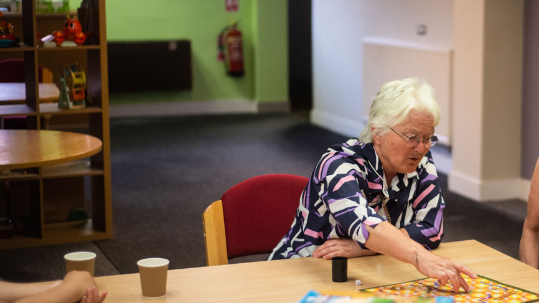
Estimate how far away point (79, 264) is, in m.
2.049
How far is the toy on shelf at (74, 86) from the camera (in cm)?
495.7
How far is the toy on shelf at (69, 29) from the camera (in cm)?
492.6
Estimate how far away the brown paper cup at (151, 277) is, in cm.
198.6
